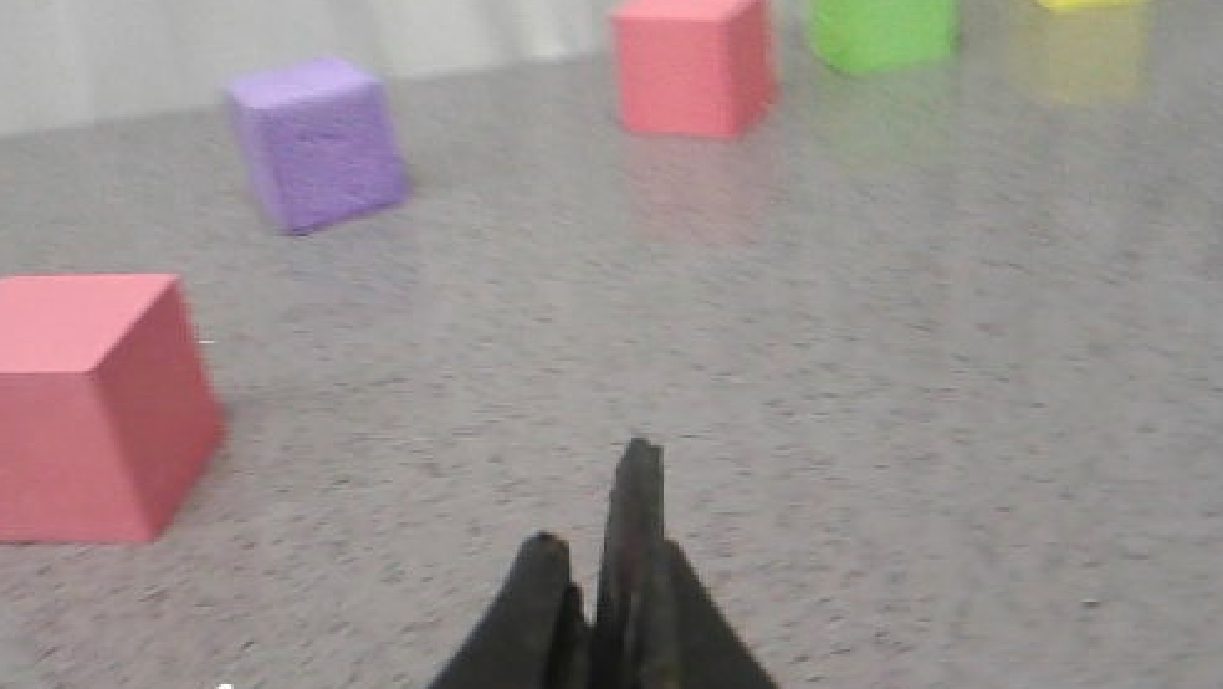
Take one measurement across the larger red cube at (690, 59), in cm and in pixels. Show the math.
Real size ≈ 8.0 cm
Endpoints: (617, 59), (771, 59)
Apparent size = 771 - 617 = 154 px
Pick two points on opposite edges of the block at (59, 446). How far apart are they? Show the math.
Real size ≈ 8.2 cm
Endpoints: (59, 277), (59, 541)
Apparent size = 541 - 277 = 264 px
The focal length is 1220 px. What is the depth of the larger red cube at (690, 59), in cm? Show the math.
Depth = focal length * real size / apparent size = 1220 * 8.0 / 154 = 63.4 cm
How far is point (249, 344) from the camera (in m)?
0.470
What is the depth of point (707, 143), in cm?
60.4
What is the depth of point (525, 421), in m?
0.400
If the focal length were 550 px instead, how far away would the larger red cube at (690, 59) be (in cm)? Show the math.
Depth = focal length * real size / apparent size = 550 * 8.0 / 154 = 28.6 cm
